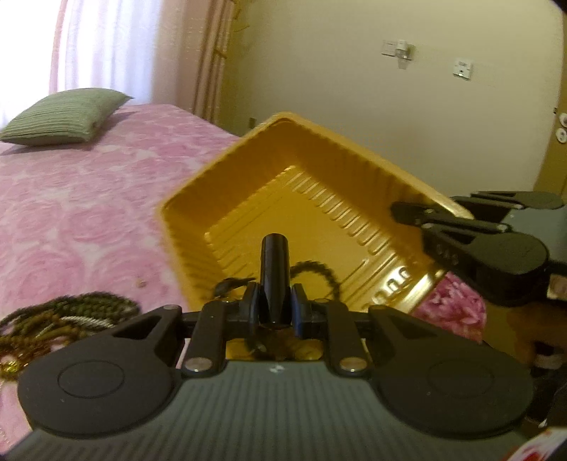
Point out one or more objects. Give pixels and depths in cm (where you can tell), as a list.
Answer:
- small black cylinder [275,264]: 15.0 cm
- brown bead necklaces [67,312]
- gold tray [340,198]: 28.8 cm
- pink bedspread [88,198]: 37.2 cm

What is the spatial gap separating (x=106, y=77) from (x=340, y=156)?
5.768 feet

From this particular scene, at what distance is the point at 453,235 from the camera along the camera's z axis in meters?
0.131

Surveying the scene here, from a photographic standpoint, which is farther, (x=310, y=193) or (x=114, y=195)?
(x=114, y=195)

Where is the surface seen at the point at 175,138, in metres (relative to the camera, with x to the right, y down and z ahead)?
(-0.285, -0.242, 0.680)

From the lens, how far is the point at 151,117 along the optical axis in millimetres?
870

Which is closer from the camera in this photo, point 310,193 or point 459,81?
point 310,193

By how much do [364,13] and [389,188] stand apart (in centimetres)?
143.4

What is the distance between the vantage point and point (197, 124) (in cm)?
82.6

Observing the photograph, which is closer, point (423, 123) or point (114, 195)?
point (114, 195)

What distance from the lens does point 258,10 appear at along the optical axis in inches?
61.41

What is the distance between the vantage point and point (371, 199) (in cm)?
24.5

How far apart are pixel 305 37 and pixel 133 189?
153.7 centimetres

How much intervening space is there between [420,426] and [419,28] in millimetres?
1447

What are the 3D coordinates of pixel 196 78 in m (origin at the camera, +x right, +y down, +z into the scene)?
(-0.585, -1.061, 1.655)

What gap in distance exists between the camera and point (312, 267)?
25.3 cm

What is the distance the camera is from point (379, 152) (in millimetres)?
1275

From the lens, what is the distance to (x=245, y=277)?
0.908 feet
